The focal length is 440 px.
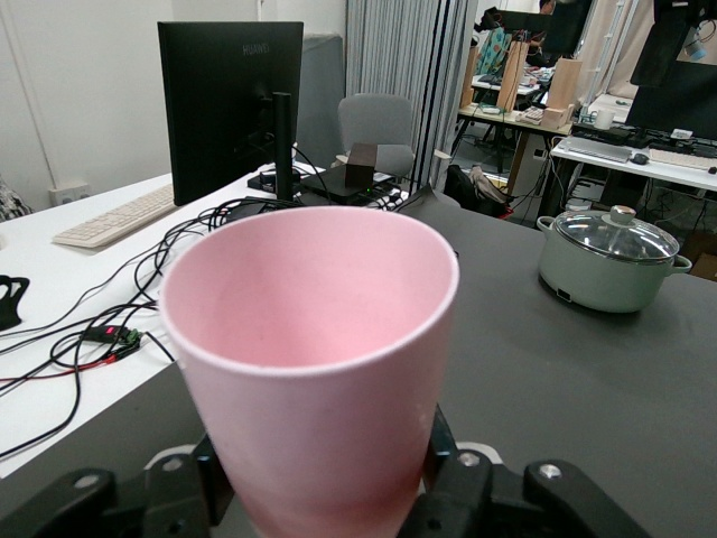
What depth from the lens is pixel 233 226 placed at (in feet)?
0.40

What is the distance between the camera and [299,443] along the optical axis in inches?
3.44

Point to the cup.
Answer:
(315, 359)

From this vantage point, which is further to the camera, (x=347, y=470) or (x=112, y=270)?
(x=112, y=270)

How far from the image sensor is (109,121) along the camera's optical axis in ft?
7.12

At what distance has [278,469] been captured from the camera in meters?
0.10

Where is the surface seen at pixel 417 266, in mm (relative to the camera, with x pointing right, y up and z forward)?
(16, 2, 127)

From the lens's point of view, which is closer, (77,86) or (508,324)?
(508,324)

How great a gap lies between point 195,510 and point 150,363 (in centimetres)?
67.6

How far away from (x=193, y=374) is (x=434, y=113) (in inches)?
50.53

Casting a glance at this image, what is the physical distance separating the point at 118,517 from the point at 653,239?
3.316 feet

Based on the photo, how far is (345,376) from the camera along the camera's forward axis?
0.257ft

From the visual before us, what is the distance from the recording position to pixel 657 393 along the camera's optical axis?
0.72m

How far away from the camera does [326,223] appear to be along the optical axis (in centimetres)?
13.3

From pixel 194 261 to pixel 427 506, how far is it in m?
0.08

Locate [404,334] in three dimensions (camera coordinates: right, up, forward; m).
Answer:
(0.013, -0.019, 0.137)

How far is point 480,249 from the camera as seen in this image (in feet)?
3.62

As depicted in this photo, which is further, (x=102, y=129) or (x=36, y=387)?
(x=102, y=129)
